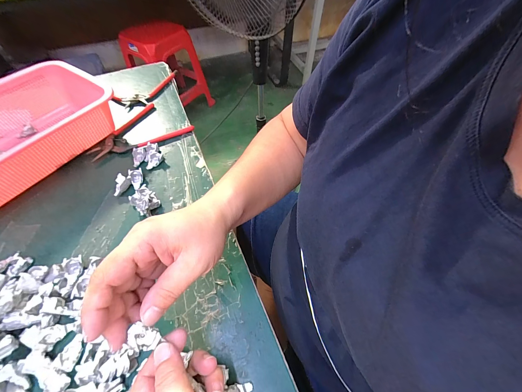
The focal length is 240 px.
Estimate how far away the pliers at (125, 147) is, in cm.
41.8
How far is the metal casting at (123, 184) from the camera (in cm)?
34.1
